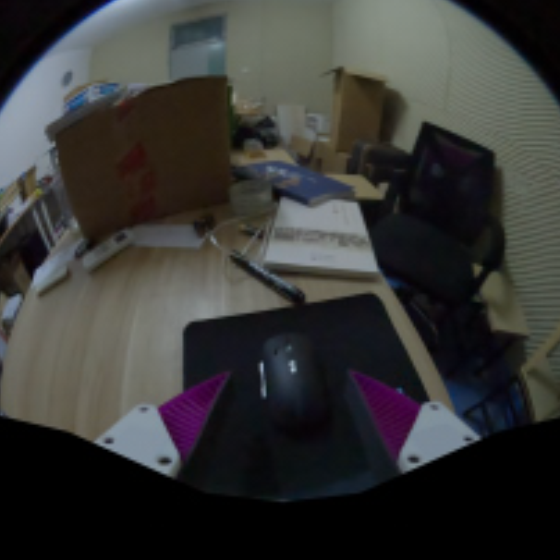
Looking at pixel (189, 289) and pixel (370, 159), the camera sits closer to pixel (189, 289).
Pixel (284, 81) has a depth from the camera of 101.1 in.
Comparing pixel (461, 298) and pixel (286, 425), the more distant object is pixel (461, 298).
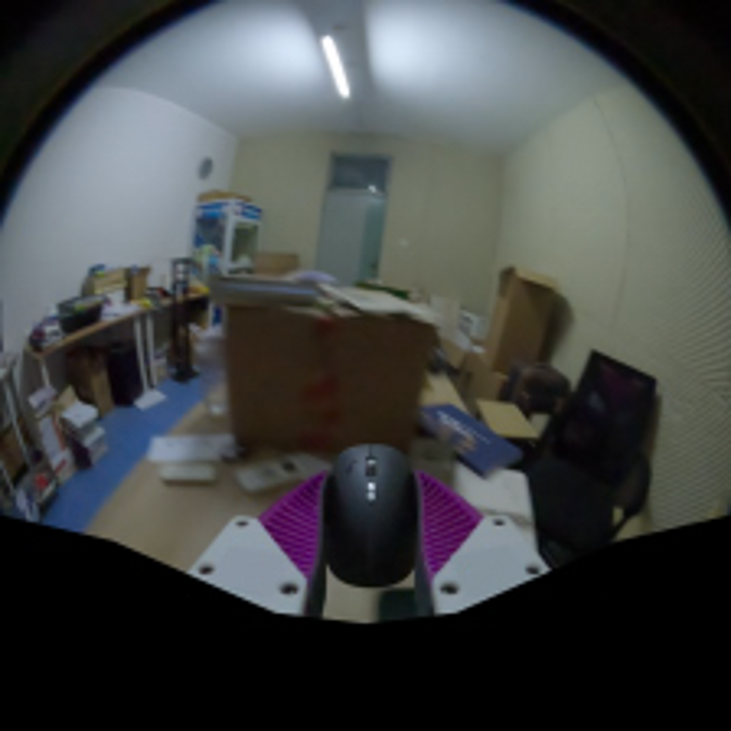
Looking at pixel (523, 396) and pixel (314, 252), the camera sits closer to pixel (523, 396).
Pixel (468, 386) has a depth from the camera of 98.0 in.
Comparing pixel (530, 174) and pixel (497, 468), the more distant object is pixel (530, 174).
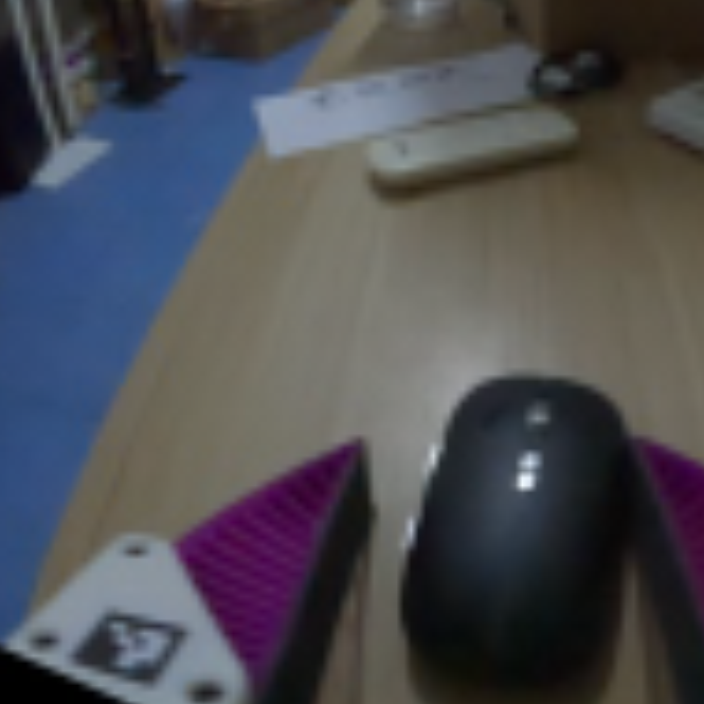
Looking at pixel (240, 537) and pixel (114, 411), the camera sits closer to pixel (240, 537).
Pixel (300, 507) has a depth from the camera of 5.8 in.
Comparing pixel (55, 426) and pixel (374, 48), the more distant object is pixel (55, 426).
